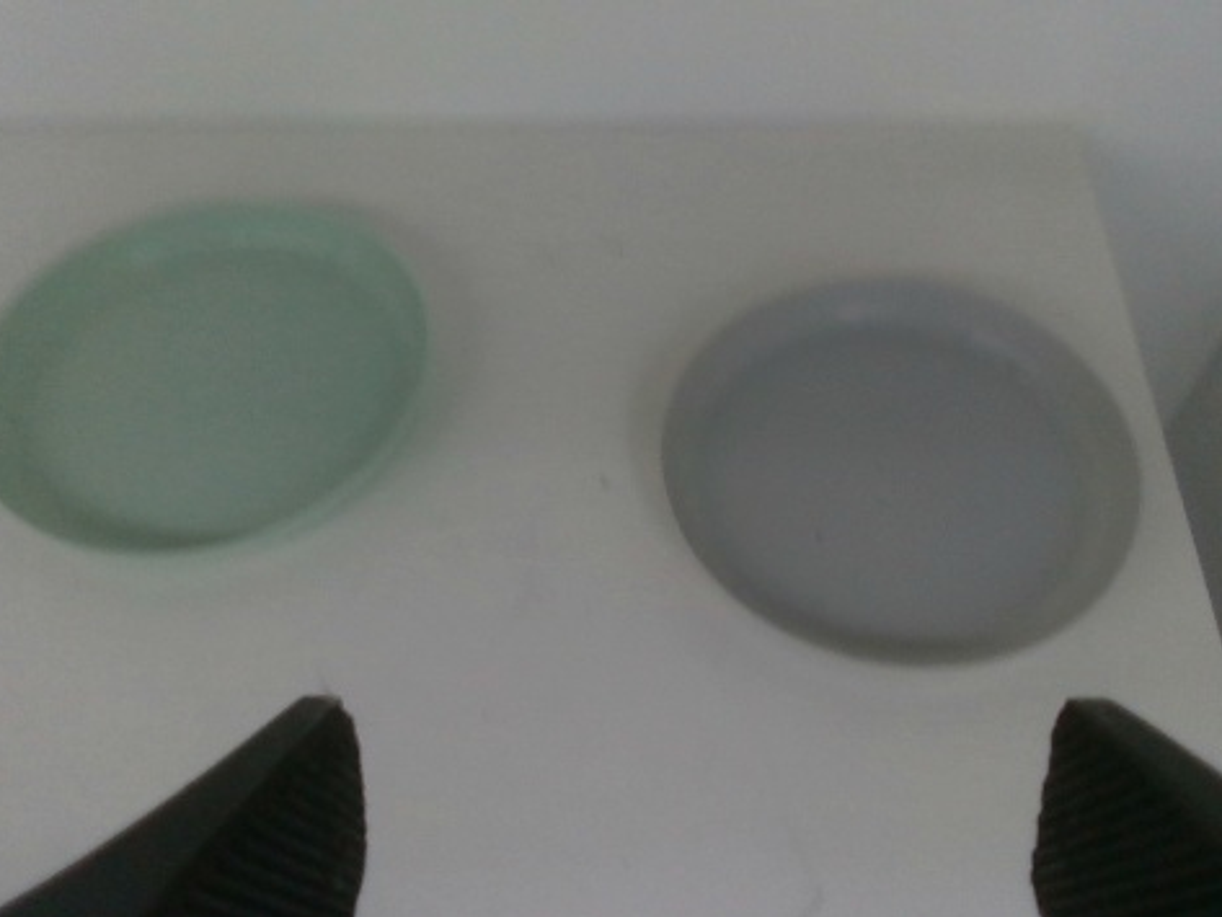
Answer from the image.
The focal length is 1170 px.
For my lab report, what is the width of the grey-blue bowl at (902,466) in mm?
190 millimetres

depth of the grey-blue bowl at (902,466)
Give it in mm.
475 millimetres

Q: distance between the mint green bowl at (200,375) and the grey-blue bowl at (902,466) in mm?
298 millimetres

